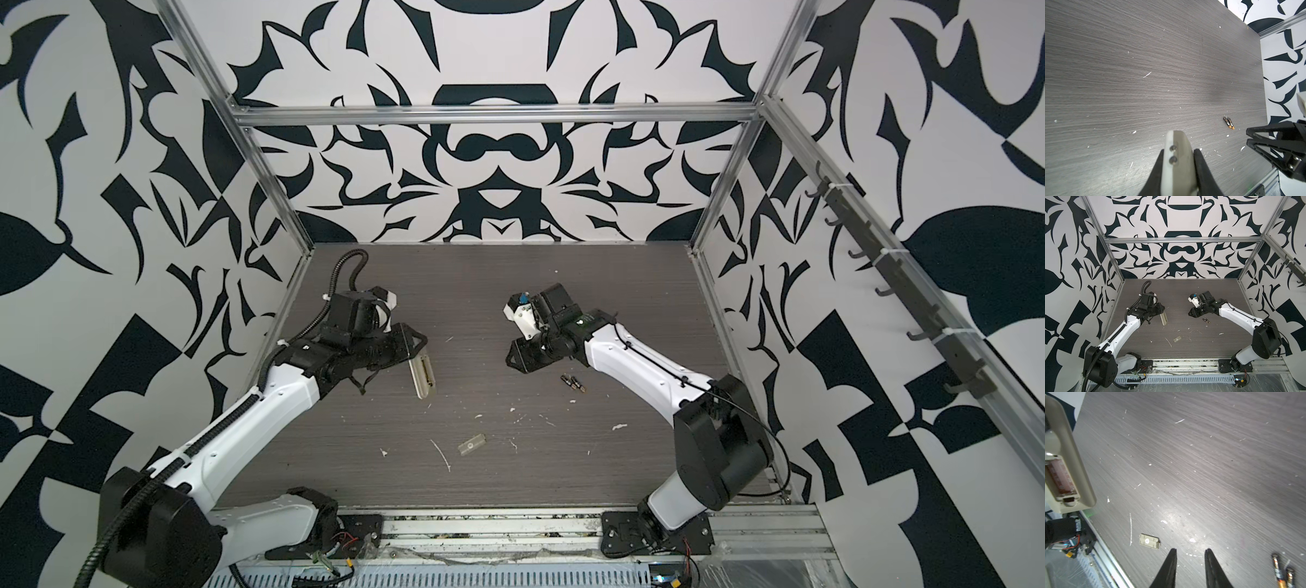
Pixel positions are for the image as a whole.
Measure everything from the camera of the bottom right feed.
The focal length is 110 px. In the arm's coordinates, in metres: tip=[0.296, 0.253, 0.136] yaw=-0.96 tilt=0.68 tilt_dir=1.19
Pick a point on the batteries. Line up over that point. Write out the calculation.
Batteries: pixel (1279, 572)
Spot straight below the gripper: (1216, 525)
Offset right in the picture ≈ 0.092 m
Offset up in the picture ≈ -0.056 m
Picture right, in the arm's axes = (cos(yaw), sin(yaw)) = (cos(-0.96), sin(-0.96)) = (0.574, -0.819)
Picture up, in the arm's axes = (-sin(yaw), cos(yaw)) = (0.819, 0.574)
Move = offset right × picture right + offset up × picture up = 0.092 × (0.574, -0.819) + (-0.056) × (0.819, 0.574) = (0.007, -0.107) m
Goal = tip + move = (0.296, 0.253) + (0.007, -0.107) = (0.303, 0.146) m
Length of the move = √(0.007² + (-0.107)²) = 0.107 m
Lined up already (within 0.02 m)? 0.107 ≥ 0.02, so no
